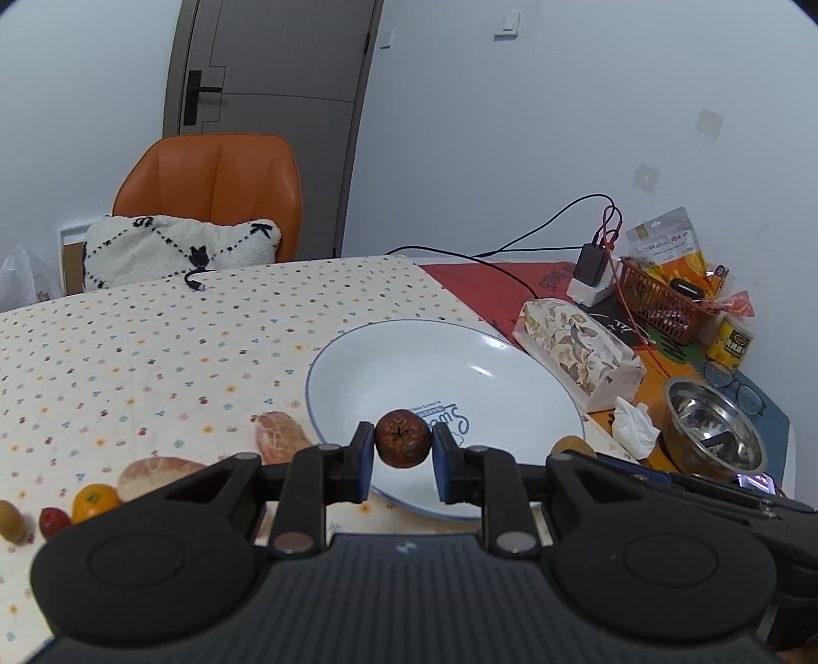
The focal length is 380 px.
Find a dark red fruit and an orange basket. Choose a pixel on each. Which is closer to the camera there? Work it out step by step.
Dark red fruit: pixel (402, 434), depth ≈ 14.3 cm
Orange basket: pixel (674, 314), depth ≈ 53.7 cm
Comparison: 14.3 < 53.7
Closer to the camera: dark red fruit
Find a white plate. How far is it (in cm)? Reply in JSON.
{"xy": [458, 377], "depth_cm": 32.8}
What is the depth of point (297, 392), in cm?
29.3
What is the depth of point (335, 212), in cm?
175.6
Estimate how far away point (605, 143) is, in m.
0.691
